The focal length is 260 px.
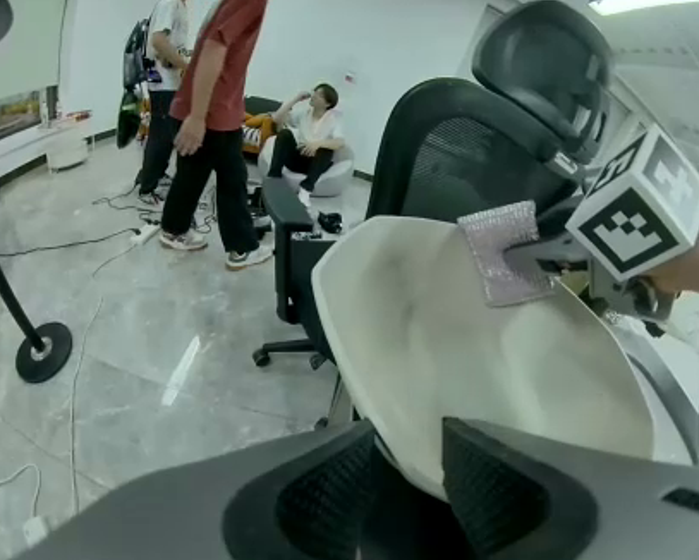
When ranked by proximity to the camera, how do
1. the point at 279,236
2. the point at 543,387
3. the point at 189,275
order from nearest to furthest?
the point at 543,387 → the point at 279,236 → the point at 189,275

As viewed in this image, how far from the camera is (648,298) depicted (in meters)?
0.123

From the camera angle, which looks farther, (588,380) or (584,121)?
(584,121)

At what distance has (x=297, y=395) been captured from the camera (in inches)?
38.04

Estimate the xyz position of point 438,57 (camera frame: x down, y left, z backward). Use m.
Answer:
(-2.517, -0.851, -2.278)

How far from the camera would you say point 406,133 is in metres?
0.257

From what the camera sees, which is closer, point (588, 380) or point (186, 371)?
point (588, 380)

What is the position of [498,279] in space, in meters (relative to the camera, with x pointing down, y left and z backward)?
(-0.003, -0.173, -0.269)

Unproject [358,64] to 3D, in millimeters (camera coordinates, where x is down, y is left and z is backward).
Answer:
(-2398, 19, -2458)

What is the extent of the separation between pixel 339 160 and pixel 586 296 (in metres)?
2.540

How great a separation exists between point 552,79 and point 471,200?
224 mm

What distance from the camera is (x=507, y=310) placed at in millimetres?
269

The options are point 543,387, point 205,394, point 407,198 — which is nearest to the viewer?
point 543,387

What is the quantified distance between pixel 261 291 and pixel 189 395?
0.621 m

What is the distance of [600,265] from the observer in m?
0.148

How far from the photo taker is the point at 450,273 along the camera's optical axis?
288 millimetres

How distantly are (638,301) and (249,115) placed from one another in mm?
3318

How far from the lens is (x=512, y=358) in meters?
0.246

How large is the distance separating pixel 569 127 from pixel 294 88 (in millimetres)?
3300

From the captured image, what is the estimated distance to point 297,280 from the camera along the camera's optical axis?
76.2 cm

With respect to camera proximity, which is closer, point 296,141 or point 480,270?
point 480,270

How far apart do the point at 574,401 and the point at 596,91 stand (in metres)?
0.411

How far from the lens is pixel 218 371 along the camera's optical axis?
968 millimetres
